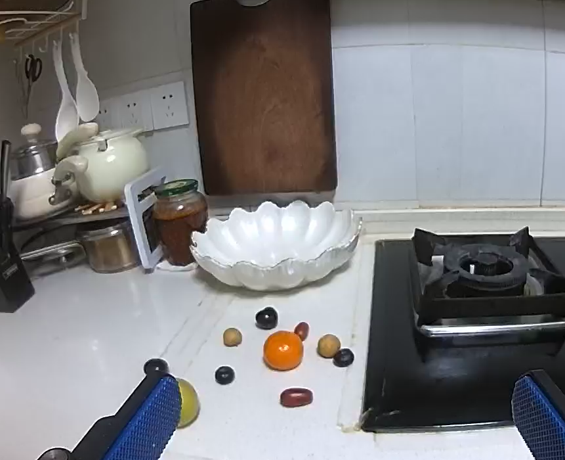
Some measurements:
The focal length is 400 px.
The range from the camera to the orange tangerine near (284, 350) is 42.0 cm.
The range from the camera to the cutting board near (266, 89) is 70.8 cm.
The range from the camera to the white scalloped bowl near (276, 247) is 74.3 cm.
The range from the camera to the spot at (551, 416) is 7.3 cm.
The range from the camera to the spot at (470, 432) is 29.9 cm.
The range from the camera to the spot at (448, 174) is 70.9 cm.
